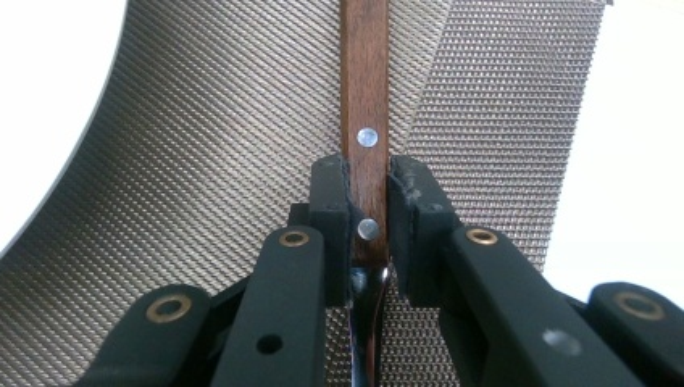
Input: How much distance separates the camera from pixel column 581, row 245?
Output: ~11.2 cm.
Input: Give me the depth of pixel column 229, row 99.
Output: ~11.9 cm.
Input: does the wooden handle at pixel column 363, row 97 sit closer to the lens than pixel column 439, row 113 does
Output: Yes.
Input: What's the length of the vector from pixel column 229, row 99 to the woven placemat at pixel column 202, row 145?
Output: ~1.8 cm.
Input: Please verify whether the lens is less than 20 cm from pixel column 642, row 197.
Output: Yes.
